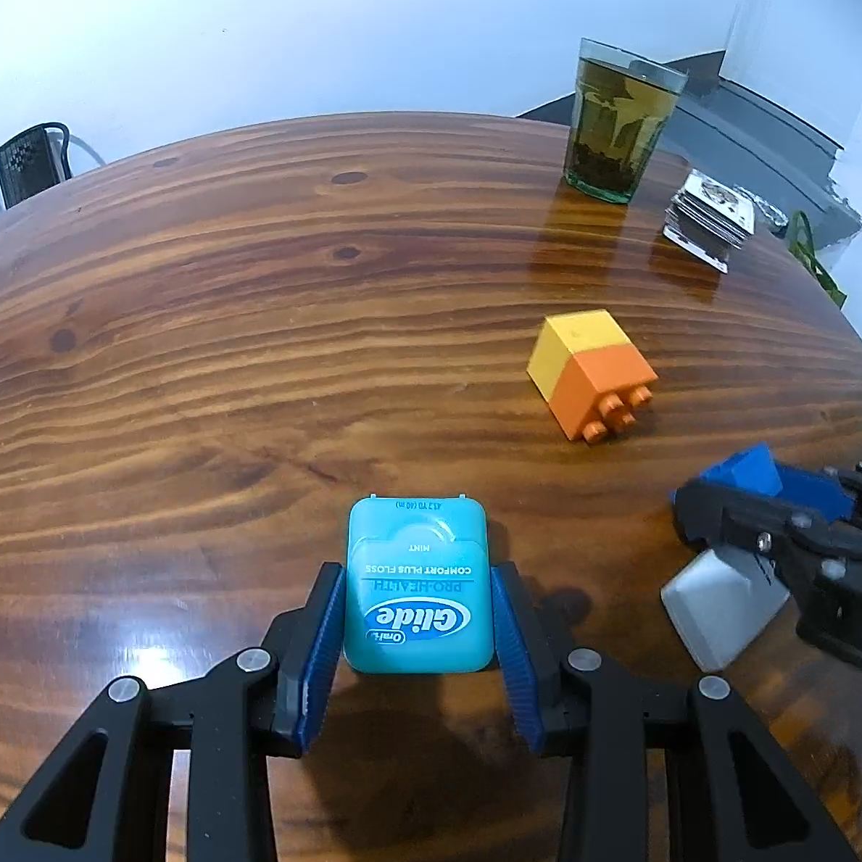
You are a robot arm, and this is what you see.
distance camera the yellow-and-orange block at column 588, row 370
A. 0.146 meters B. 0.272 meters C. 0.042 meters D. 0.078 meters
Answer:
A.
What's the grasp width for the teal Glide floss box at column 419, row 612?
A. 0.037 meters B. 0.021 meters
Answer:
A.
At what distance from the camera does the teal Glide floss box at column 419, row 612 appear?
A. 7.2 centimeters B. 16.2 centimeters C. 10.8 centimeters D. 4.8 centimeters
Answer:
C.
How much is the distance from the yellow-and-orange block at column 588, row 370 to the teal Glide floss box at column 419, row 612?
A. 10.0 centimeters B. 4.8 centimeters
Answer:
A.
